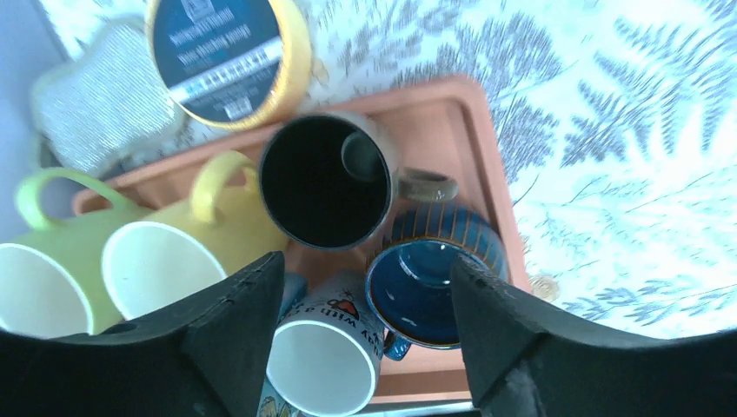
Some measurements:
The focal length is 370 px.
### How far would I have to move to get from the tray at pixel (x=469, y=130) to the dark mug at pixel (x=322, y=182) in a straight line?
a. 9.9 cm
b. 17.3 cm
a

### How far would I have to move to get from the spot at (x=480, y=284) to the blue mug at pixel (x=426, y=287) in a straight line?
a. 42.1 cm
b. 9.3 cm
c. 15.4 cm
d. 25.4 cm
c

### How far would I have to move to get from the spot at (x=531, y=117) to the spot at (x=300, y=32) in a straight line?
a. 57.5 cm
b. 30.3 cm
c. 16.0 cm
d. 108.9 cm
c

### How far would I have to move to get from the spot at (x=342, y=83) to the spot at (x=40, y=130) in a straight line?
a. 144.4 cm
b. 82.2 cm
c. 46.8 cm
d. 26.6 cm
d

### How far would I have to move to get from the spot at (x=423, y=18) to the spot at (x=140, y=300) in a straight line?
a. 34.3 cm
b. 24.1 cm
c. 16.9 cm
b

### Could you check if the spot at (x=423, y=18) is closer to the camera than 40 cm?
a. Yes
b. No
a

